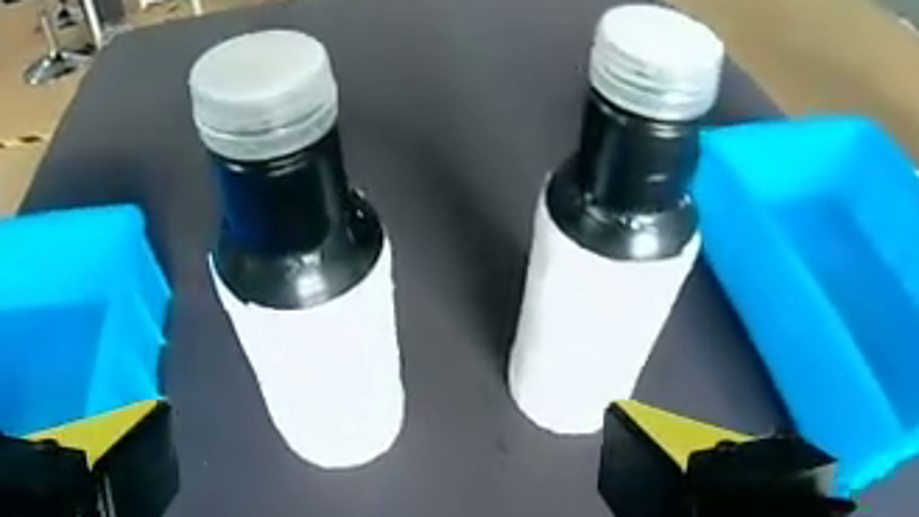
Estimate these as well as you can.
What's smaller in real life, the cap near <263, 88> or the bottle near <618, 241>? cap
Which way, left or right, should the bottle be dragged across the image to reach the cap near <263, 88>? left
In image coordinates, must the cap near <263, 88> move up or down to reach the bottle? down
